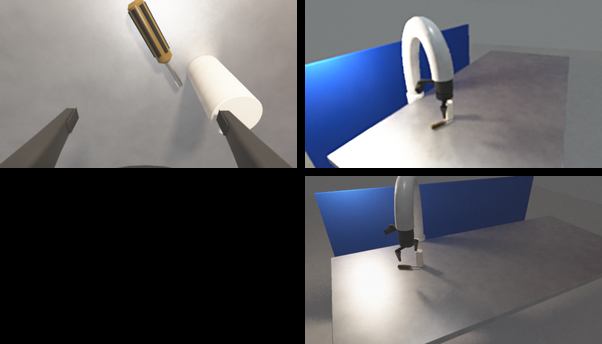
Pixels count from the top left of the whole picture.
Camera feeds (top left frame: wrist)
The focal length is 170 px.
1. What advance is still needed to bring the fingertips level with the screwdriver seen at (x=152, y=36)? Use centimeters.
6.6
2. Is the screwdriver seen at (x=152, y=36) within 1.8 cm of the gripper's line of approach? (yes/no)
No.
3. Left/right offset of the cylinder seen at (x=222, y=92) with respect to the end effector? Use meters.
0.053 right
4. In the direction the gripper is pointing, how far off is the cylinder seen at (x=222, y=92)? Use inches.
0.5
